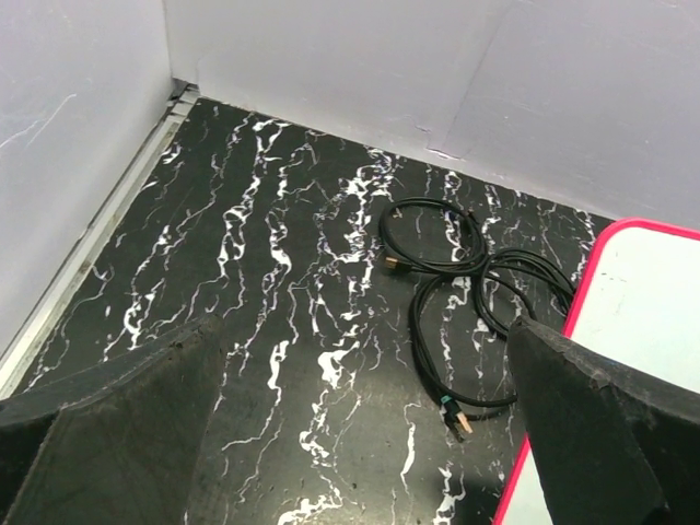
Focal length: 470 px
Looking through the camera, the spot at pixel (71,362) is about 426 mm away.
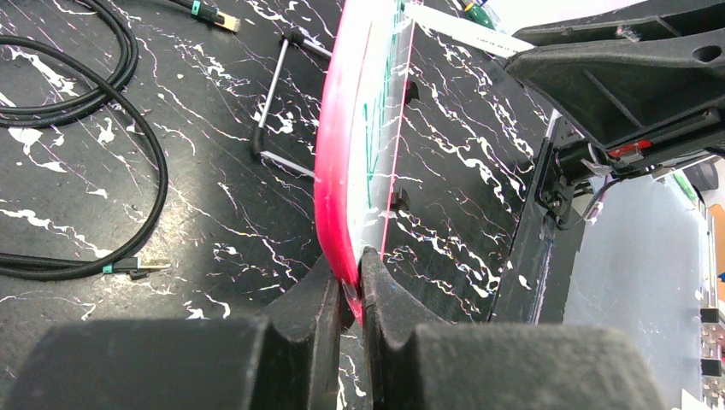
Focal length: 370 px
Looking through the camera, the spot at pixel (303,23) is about 405 mm away.
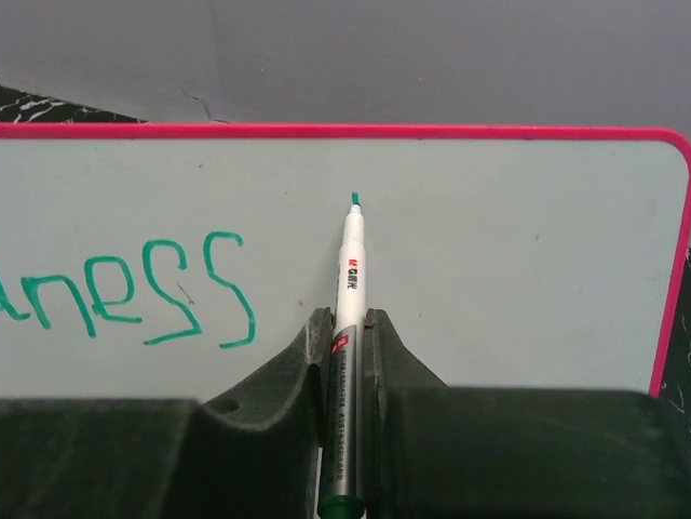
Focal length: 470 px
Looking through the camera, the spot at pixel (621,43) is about 433 mm away.
